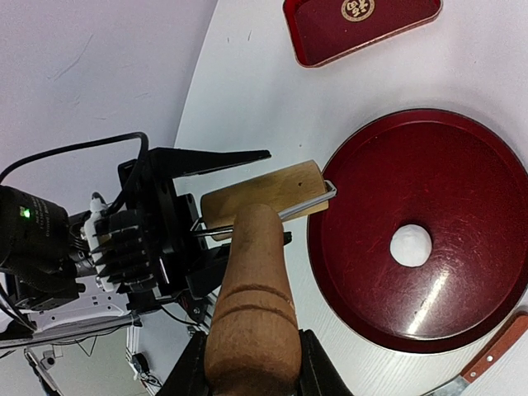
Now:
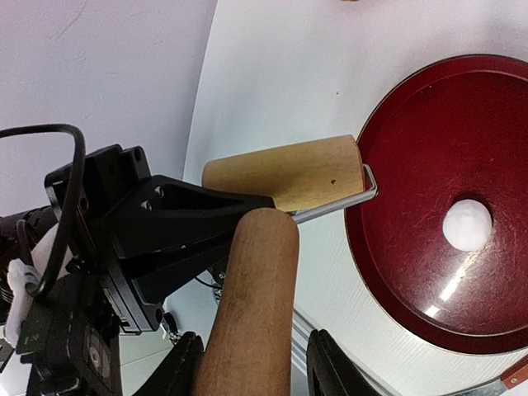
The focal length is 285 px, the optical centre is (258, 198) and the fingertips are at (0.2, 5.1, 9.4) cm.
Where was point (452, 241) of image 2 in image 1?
[399, 259]
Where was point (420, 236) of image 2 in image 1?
[372, 259]
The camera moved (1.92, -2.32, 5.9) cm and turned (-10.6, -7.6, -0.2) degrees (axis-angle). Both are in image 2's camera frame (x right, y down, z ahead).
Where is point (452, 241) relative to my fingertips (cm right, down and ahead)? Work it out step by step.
In image 1: (399, 259)
Lens distortion: large, but it has little effect on this depth
Without the rotation = (399, 259) rotated by (10.6, 7.6, 0.2) degrees = (446, 209)
Parallax in y = 209 - 241 = -32 px
Pixels from centre = 209 - 198 = 11 px
Depth = (focal length * move down - pixels from centre * move ahead) / parallax = (285 * (-2.32) - 11 * 5.9) / (-32) = (-661.2 - 64.9) / (-32) = -726.1 / (-32) = 22.7 cm
Right of the camera ~ 18.6 cm
Down from the camera ~ 4.1 cm
From the fingertips = (right, down, depth) - fingertips = (18.6, 4.1, 22.7) - (0.2, 5.1, 9.4) = (18.4, -1.0, 13.3) cm
Is that point where the fingertips would close? no
